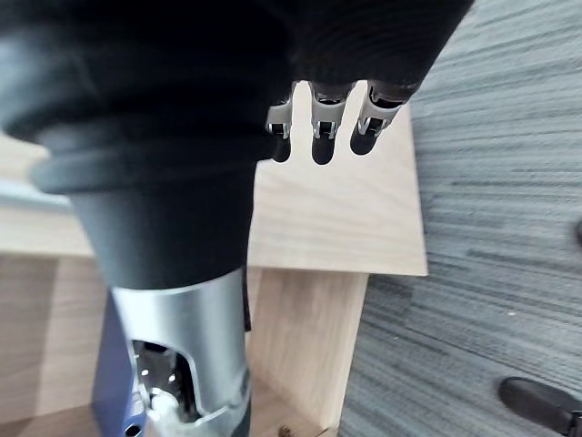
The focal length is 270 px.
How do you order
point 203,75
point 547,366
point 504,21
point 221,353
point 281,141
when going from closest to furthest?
point 203,75 → point 221,353 → point 281,141 → point 547,366 → point 504,21

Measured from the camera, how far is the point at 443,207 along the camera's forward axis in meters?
0.628

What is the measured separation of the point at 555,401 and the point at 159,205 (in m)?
0.692

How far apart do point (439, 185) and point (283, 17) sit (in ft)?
2.271

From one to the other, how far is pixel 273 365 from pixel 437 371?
17.76 inches

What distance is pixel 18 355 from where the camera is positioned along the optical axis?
0.522 m

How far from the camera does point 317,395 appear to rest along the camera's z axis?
71.1 cm

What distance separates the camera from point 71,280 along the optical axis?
0.570 meters

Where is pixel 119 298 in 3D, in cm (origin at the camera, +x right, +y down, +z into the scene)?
(-4.7, 2.0, 7.9)

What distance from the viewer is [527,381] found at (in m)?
0.483

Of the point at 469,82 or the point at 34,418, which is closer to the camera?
the point at 34,418

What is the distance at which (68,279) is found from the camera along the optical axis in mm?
567

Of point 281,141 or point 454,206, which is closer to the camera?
point 281,141

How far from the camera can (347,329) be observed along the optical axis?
709 millimetres

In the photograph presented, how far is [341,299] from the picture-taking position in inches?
27.82

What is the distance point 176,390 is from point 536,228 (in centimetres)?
66.2

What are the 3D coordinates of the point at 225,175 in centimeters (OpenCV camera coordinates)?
(-1.4, -1.3, 6.5)

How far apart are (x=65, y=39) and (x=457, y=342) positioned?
71.7 centimetres

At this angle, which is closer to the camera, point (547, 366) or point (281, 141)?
point (281, 141)

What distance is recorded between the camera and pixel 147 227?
6.7 centimetres

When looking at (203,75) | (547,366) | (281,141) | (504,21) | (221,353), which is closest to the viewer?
(203,75)

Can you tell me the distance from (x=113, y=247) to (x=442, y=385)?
0.719m

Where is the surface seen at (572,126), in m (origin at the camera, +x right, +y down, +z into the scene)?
(0.530, -0.188, 0.482)
